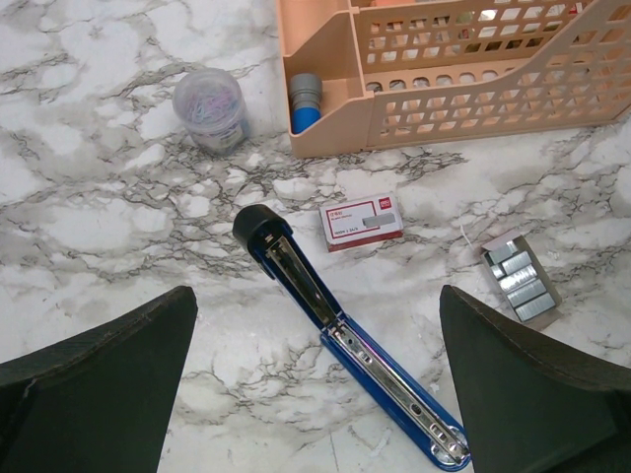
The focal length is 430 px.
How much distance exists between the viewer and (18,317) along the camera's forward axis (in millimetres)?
377

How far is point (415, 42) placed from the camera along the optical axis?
1.272 feet

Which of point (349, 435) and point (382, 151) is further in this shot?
point (382, 151)

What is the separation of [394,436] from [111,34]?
477mm

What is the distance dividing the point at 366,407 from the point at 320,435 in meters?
0.04

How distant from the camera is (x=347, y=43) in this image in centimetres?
36.7

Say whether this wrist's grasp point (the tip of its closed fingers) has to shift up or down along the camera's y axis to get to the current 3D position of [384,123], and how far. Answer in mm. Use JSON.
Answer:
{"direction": "up", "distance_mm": 117}

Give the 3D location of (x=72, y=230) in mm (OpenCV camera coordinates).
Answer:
(-220, -6, 397)

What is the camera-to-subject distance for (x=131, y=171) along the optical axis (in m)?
0.41

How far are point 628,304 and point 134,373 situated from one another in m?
0.41

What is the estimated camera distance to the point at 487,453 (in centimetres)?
10.1

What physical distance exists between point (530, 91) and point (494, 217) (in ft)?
0.37

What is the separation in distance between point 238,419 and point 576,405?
32.5 centimetres

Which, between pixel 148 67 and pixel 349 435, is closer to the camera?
pixel 349 435

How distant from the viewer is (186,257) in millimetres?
386

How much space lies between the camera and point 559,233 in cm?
37.8

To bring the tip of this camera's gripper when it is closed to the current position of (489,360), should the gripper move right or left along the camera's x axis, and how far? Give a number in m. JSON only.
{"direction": "right", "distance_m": 0.041}

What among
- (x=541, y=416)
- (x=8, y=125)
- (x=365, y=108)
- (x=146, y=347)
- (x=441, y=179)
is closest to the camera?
(x=541, y=416)

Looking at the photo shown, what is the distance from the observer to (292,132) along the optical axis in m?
0.39

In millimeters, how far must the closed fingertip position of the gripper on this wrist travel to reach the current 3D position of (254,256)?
100

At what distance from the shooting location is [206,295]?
376 mm

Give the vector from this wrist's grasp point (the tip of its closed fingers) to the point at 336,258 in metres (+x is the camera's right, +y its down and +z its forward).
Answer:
(0.019, -0.001, 0.231)

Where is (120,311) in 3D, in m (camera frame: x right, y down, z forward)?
(-0.167, 0.065, 0.375)

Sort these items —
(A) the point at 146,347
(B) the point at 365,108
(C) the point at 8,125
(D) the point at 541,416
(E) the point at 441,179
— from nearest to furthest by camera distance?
1. (D) the point at 541,416
2. (A) the point at 146,347
3. (B) the point at 365,108
4. (E) the point at 441,179
5. (C) the point at 8,125

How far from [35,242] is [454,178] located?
1.271 feet

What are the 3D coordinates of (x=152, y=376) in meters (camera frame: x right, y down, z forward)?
(-0.043, 0.037, 0.114)
